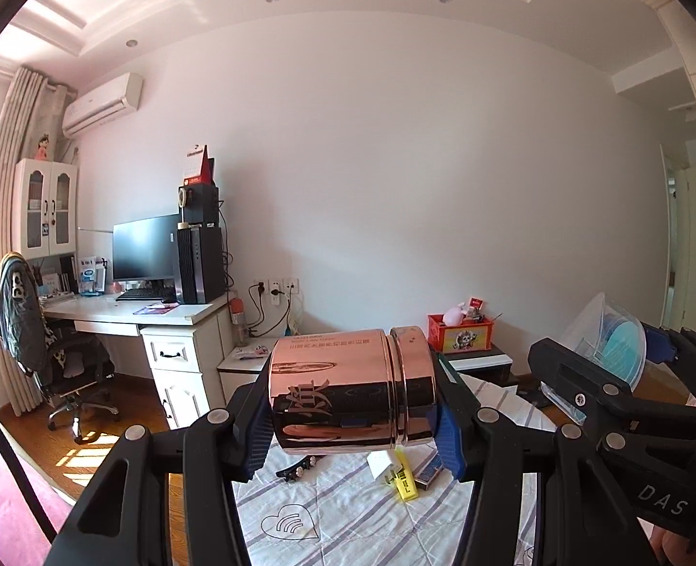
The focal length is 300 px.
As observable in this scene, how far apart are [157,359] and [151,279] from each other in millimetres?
560

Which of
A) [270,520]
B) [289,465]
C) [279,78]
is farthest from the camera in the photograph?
[279,78]

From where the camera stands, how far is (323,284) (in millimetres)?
1640

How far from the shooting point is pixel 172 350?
1113 mm

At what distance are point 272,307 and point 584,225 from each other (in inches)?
86.83

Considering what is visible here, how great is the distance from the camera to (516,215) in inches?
63.24

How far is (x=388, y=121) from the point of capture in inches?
59.99

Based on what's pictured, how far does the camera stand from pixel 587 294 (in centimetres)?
168.3

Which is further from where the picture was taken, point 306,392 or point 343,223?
point 343,223

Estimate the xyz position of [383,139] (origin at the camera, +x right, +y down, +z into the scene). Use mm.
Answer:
(201, -812, 1539)

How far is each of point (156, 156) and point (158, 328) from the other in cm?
118.0

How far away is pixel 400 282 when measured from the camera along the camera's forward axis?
5.406 ft

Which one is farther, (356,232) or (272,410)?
(356,232)

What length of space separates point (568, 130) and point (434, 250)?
1.479m

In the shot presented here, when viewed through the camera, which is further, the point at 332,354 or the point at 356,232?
the point at 356,232

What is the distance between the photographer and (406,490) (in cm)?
31.0

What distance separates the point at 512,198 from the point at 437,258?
2.139 feet

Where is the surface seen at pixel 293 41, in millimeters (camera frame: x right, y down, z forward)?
(-359, -1564, 1423)

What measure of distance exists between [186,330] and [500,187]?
6.097 ft

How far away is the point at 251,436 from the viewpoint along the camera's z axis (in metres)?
0.070

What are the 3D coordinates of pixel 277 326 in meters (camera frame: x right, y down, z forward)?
(-0.399, 0.245, 1.644)

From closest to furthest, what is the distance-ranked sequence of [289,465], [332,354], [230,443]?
[230,443] → [332,354] → [289,465]

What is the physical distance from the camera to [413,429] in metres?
0.085
